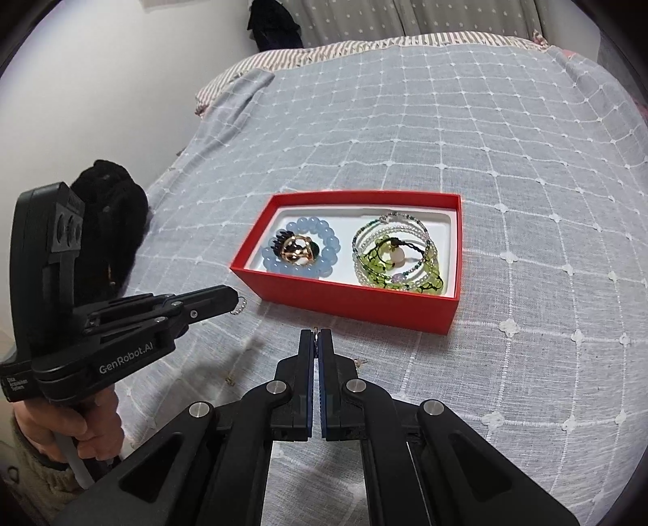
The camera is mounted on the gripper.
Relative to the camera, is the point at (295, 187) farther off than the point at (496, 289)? yes
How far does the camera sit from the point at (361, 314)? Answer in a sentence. The point at (361, 314) sits 189mm from the camera.
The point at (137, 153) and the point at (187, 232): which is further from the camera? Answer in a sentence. Of the point at (137, 153) and the point at (187, 232), the one sitting further away is the point at (137, 153).
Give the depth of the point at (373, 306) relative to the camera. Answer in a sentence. The point at (373, 306) is at a depth of 169mm.
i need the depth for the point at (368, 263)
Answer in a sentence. Measured from the camera, the point at (368, 263) is 183mm away.
